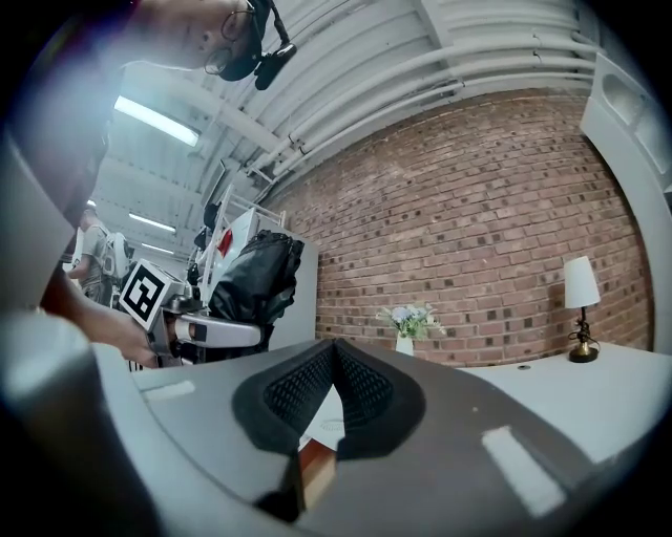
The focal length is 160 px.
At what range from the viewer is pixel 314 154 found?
1.387 meters

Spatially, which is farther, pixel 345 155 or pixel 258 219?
pixel 345 155

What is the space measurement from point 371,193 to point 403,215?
319mm

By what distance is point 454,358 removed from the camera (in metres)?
0.571

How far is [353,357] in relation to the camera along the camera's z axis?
86 mm

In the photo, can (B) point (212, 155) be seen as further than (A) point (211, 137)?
Yes

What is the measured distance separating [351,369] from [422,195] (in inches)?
40.13

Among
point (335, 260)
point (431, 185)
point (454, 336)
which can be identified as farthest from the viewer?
point (335, 260)

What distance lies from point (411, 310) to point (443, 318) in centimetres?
25.6

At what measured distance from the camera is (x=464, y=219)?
0.676 metres

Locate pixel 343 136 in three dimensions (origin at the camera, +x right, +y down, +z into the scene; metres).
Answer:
(0.061, -1.122, 1.190)

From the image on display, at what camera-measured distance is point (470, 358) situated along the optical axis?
20.71 inches

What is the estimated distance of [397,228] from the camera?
90.0 cm

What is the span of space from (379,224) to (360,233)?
5.53 inches

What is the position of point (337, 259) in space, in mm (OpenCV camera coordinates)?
(4, -26, 1120)

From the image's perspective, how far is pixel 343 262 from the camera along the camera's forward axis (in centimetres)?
107.8

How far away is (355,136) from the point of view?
126.8 cm
